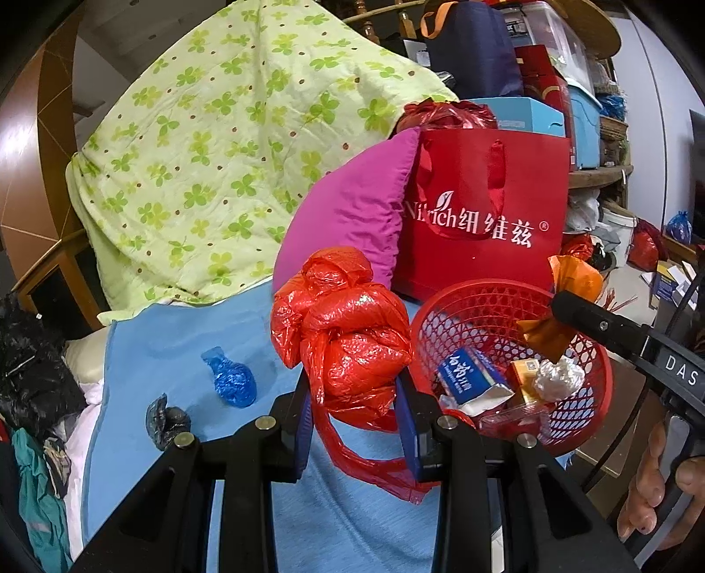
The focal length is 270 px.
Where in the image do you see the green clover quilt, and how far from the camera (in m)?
(211, 167), 0.879 m

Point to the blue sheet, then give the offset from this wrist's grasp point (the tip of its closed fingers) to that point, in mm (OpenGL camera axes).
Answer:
[176,347], offset (-453, -91, -459)

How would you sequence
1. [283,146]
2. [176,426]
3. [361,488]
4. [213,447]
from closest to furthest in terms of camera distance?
[213,447], [361,488], [176,426], [283,146]

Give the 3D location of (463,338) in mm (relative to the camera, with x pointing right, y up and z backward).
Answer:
(162, -55, -356)

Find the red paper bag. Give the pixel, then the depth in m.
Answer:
(484, 211), 0.353 m

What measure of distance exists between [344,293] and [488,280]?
11.48 inches

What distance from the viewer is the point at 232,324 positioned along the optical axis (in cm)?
64.6

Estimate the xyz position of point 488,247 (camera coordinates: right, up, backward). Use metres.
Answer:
(0.217, 0.082, -0.374)

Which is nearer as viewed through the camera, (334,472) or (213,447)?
(213,447)

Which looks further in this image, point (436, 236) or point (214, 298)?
point (214, 298)

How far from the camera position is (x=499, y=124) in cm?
48.7

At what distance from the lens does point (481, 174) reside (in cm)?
33.5

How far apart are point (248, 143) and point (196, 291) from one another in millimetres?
617

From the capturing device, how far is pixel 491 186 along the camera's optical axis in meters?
0.328

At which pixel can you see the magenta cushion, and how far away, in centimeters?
(347, 211), 45.0 centimeters

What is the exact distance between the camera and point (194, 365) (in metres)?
0.534

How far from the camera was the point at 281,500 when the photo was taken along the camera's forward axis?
0.266 meters

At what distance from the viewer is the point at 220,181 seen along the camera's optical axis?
91.0 centimetres

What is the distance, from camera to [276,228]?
0.972 m

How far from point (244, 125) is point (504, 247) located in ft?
3.411

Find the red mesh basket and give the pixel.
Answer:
(594, 375)

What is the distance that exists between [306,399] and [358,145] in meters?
0.749
